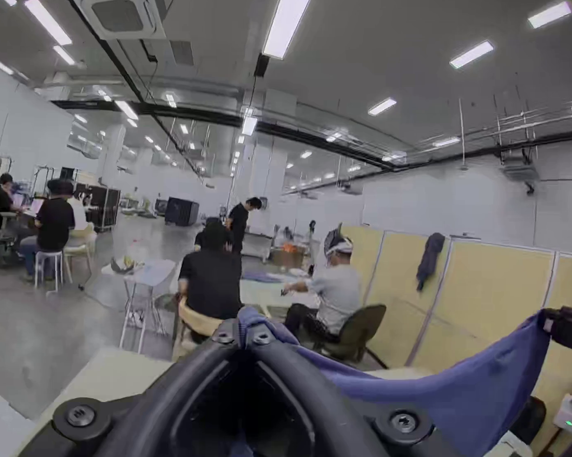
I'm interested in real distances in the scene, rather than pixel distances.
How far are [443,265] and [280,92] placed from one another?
21.965 ft

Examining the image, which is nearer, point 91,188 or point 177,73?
point 91,188

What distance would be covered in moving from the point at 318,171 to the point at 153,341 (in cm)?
743.0

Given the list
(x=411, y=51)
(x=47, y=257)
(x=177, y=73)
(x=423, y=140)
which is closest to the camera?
(x=47, y=257)

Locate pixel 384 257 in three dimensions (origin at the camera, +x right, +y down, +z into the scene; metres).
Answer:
(1.151, 0.339, 2.570)

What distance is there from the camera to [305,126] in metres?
6.79

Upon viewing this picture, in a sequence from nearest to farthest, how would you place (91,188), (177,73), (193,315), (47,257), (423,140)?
(193,315)
(47,257)
(91,188)
(177,73)
(423,140)

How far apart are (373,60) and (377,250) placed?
4362 millimetres

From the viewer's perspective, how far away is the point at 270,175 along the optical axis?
21.930 ft

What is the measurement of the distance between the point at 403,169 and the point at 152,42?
8.31 meters

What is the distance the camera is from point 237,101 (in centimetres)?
567.9

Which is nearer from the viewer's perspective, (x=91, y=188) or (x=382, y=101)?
(x=91, y=188)

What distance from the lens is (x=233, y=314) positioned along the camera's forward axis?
1228 millimetres

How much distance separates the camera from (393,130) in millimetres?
7160

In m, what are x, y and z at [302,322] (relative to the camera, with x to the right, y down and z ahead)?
(0.166, 0.816, 1.948)

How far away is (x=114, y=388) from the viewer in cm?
60.6

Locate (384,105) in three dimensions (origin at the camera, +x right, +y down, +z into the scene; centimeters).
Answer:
(299.3, -348.7, 590.0)

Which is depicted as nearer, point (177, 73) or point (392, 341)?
point (392, 341)

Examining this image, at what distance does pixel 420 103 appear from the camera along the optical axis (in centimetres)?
526.2

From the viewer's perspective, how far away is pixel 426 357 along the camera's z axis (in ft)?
5.27

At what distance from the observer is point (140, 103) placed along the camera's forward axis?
15.458 ft

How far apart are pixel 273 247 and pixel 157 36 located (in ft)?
19.12

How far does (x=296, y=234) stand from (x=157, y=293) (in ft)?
18.41
